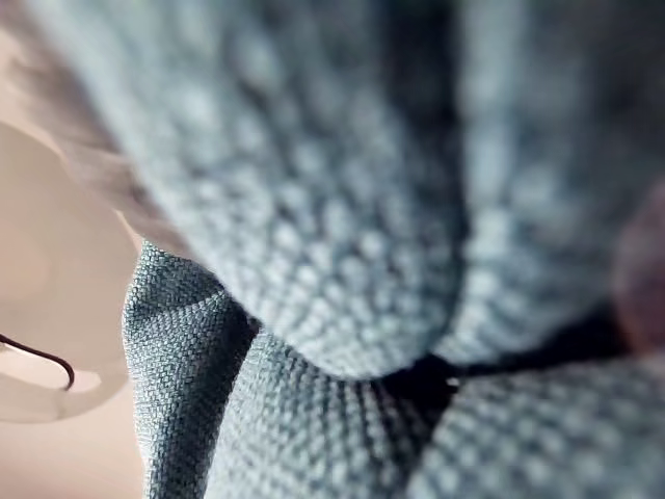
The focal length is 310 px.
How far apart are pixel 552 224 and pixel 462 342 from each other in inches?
1.03

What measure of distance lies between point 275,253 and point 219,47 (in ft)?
0.11

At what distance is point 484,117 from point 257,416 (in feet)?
0.24

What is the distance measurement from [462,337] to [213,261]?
0.05m

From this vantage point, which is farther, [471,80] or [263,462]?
[263,462]

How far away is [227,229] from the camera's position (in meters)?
0.06

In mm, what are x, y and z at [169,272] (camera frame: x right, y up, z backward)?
(-45, -3, -92)

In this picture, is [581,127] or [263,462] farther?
[263,462]

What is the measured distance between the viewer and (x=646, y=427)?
4.0 cm

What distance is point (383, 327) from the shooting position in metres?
0.06

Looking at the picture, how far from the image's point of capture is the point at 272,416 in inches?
2.78

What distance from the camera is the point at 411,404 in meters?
0.06

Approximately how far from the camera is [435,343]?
0.206 feet

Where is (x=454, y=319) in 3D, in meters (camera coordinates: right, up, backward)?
(0.025, -0.011, -0.059)

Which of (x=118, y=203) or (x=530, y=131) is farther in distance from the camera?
(x=118, y=203)

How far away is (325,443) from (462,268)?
1.65 inches

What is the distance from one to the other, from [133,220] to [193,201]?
29mm

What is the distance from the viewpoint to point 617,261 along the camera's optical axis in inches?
1.86

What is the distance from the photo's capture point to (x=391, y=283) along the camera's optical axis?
5.7 cm

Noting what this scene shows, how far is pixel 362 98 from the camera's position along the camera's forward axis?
0.05 metres

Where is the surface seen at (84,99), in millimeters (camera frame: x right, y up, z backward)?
(-42, 29, -55)
